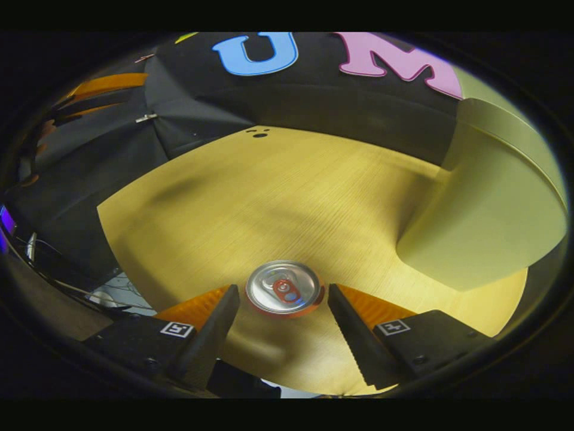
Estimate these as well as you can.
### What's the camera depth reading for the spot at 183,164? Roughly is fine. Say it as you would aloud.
Five hundred forty-six millimetres.

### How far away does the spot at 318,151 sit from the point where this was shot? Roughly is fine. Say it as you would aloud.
Five hundred forty-four millimetres.

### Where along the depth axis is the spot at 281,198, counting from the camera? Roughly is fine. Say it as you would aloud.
Three hundred sixty-eight millimetres.

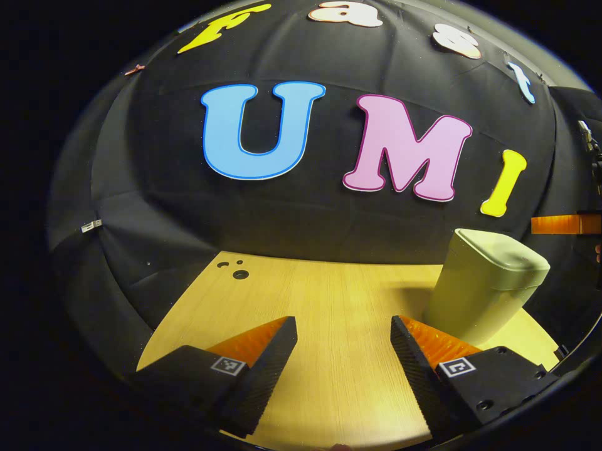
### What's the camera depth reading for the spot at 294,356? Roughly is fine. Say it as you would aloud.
Three hundred thirty-eight millimetres.

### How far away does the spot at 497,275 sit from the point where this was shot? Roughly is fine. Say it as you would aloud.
One hundred eighty-six millimetres.

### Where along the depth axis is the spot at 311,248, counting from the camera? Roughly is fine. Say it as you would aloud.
Six hundred forty-seven millimetres.

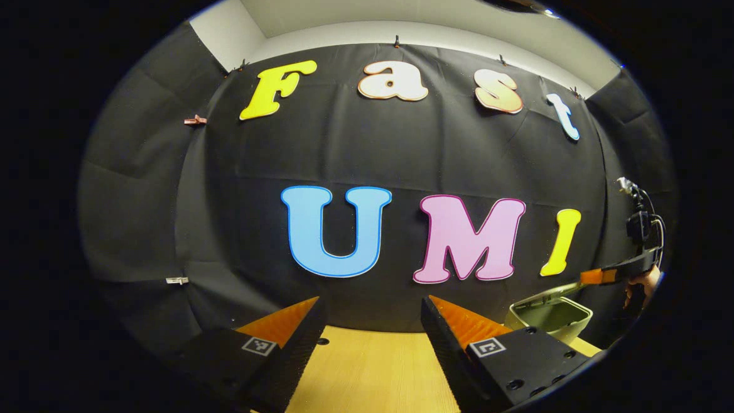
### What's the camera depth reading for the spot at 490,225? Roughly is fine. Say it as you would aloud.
Five hundred twenty-five millimetres.

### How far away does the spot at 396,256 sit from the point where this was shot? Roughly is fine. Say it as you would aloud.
Five hundred fifty-nine millimetres.

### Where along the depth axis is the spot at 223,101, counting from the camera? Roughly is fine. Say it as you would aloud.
Five hundred ninety-six millimetres.

